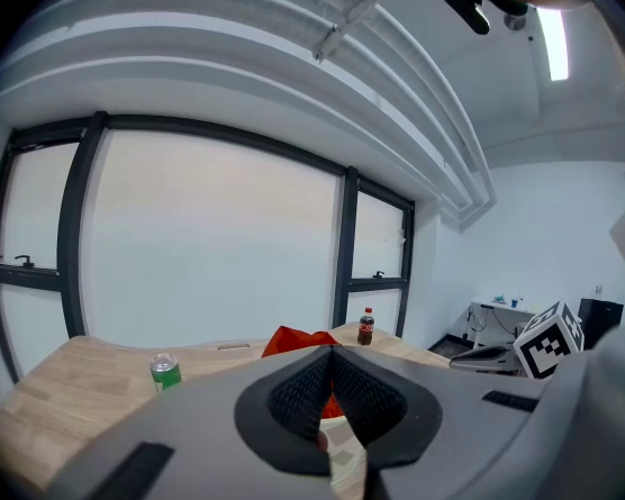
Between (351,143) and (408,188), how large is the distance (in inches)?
30.82

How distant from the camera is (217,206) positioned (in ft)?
2.861

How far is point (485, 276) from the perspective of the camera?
5.262 ft

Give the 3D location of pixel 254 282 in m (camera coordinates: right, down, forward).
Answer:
(-0.343, 0.189, 0.971)

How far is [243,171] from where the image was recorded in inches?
36.72

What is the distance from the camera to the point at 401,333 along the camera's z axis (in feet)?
5.232

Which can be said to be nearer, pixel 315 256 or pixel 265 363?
pixel 265 363

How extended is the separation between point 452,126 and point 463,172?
61.7 centimetres

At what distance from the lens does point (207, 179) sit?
83.9cm

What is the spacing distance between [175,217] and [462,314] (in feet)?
10.436

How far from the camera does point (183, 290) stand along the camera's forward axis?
2.564ft

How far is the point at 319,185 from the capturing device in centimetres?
118.7

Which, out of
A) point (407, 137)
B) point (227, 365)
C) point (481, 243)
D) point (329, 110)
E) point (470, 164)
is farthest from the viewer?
point (481, 243)

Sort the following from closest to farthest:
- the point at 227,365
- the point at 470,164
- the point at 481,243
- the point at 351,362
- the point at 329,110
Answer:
the point at 351,362
the point at 227,365
the point at 329,110
the point at 470,164
the point at 481,243

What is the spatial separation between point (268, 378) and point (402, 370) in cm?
6.6

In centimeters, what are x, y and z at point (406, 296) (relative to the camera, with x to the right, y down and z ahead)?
(100.4, 48.9, 161.3)

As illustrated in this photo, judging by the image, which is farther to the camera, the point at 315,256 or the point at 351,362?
the point at 315,256

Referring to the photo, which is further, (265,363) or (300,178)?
(300,178)

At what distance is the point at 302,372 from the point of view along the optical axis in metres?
0.073

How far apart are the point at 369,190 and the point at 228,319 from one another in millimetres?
1372

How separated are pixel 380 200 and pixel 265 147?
1.045 metres

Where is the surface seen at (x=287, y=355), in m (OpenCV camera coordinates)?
(-0.016, 0.064, 0.092)

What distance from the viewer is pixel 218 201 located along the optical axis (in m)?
0.874
